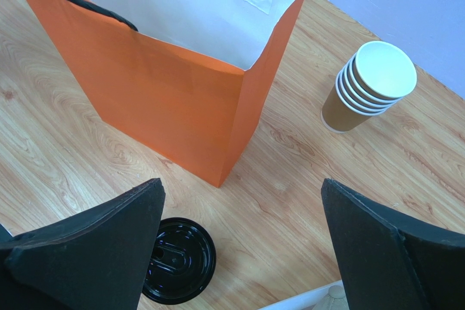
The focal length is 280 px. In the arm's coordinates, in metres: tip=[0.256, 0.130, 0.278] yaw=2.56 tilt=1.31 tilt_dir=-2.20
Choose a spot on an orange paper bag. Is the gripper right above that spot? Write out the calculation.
Orange paper bag: at (166, 91)
Spot straight below the gripper: (211, 242)
Offset right in the image ≈ -0.055 m
Offset up in the image ≈ 0.097 m
Image right, in the arm's axes = (cos(yaw), sin(yaw)) = (cos(2.56), sin(2.56)) = (-0.836, 0.549)
Image up, in the arm's axes = (-sin(yaw), cos(yaw)) = (-0.549, -0.836)
Move = offset right × image right + offset up × image up = -0.055 × (-0.836, 0.549) + 0.097 × (-0.549, -0.836) = (-0.007, -0.111) m
New position = tip + move = (0.256, 0.130) + (-0.007, -0.111) = (0.249, 0.019) m
Length of the move = √((-0.007)² + (-0.111)²) = 0.111 m
Lined up (within 0.02 m)? 0.111 ≥ 0.02, so no
